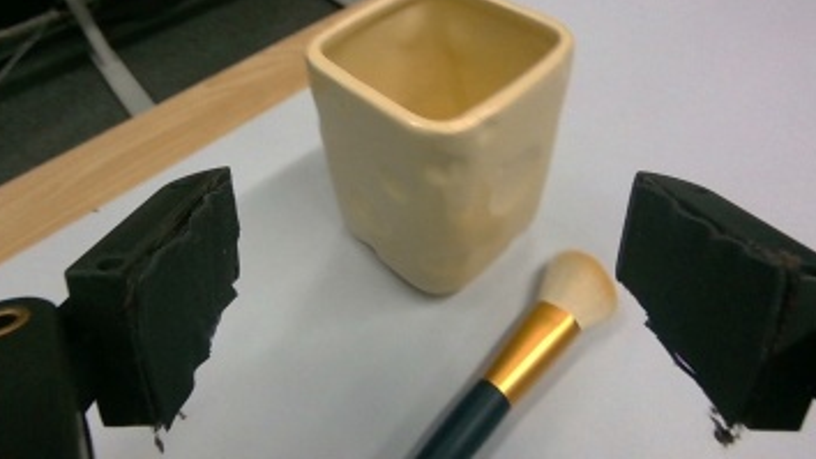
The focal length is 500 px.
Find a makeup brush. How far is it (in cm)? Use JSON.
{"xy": [577, 291], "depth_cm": 21.4}
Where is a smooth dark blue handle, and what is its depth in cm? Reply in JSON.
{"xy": [469, 425], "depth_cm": 18.8}
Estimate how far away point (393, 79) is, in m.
0.242
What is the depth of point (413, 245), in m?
0.211
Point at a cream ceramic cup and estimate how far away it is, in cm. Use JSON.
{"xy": [439, 70], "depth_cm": 24.7}
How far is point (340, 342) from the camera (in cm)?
23.0
